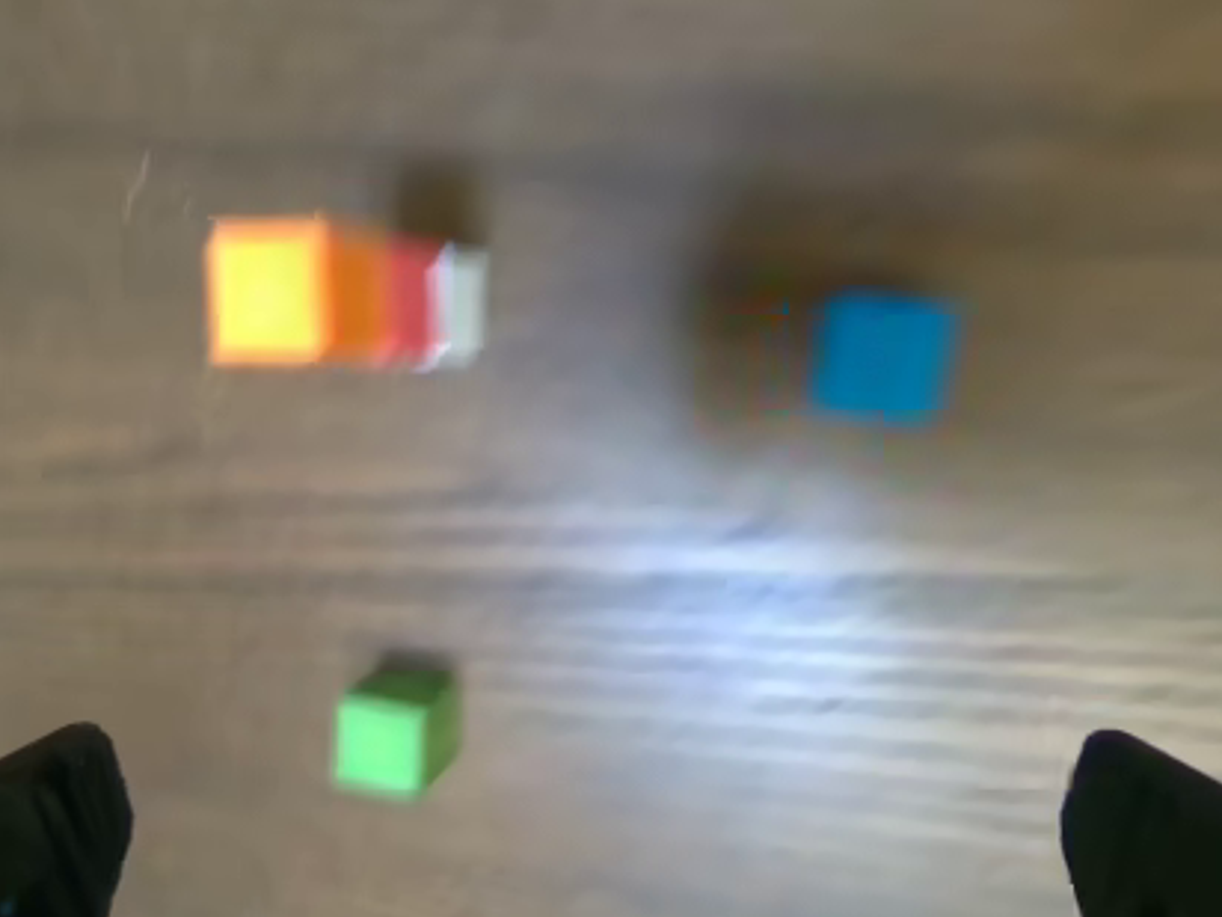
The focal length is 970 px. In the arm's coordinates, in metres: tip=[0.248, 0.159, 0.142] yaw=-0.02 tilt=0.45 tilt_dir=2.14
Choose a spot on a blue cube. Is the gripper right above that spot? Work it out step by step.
Blue cube: at (879, 357)
Going straight down, the gripper lands at: (762, 527)
Offset right in the picture ≈ 0.026 m
Offset up in the picture ≈ 0.044 m
Picture right, in the arm's axes = (cos(yaw), sin(yaw)) = (cos(-0.02), sin(-0.02)) = (1.000, -0.020)
Picture up, in the arm's axes = (-sin(yaw), cos(yaw)) = (0.020, 1.000)
Move = offset right × picture right + offset up × picture up = 0.026 × (1.000, -0.020) + 0.044 × (0.020, 1.000) = (0.027, 0.043) m
New position = tip + move = (0.248, 0.159) + (0.027, 0.043) = (0.275, 0.202) m
Distance to move = √(0.027² + 0.043²) = 0.051 m
Lined up (within 0.02 m)? 0.051 ≥ 0.02, so no
